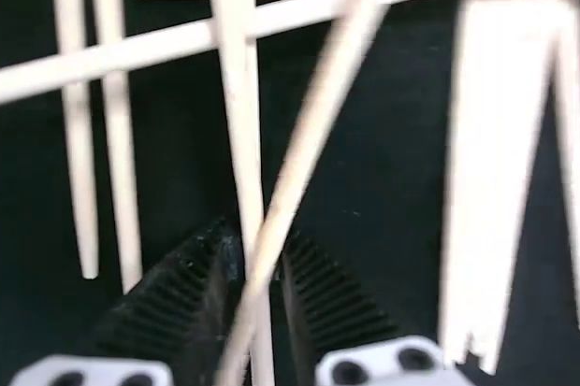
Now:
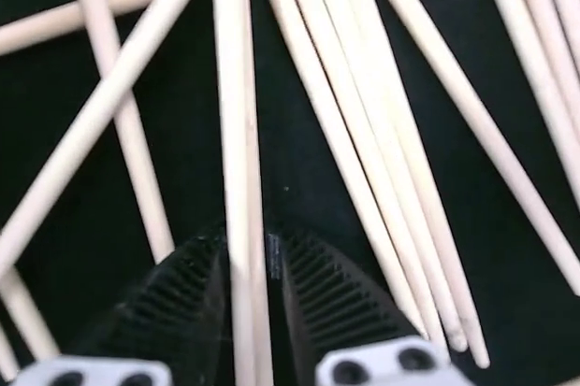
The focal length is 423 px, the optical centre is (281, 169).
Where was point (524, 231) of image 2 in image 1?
[566, 278]
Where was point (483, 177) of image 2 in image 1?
[555, 225]
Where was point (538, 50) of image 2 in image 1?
out of view
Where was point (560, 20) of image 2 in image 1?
out of view
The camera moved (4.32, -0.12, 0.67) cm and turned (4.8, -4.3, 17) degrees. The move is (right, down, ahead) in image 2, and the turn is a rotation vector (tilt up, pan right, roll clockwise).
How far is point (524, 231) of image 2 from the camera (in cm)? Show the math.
Same point in image 1: (566, 278)
Lens distortion: small
With the camera's turn undone = (566, 278) rotated by (-4.8, 4.3, -17) degrees = (647, 223)
Parallax in x = 647 - 524 = 123 px
Pixels from centre = 647 - 281 = 366 px
Depth = (focal length * move right - pixels from centre * move ahead) / parallax = (423 * 4.32 - 366 * 0.67) / 123 = (1827.36 - 245.22) / 123 = 1582.14 / 123 = 12.9 cm
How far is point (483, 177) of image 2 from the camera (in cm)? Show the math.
Same point in image 1: (555, 225)
Lens distortion: small
With the camera's turn undone = (555, 225) rotated by (-4.8, 4.3, -17) degrees = (614, 172)
Parallax in x = 614 - 483 = 131 px
Pixels from centre = 614 - 281 = 333 px
Depth = (focal length * move right - pixels from centre * move ahead) / parallax = (423 * 4.32 - 333 * 0.67) / 131 = (1827.36 - 223.11) / 131 = 1604.25 / 131 = 12.2 cm
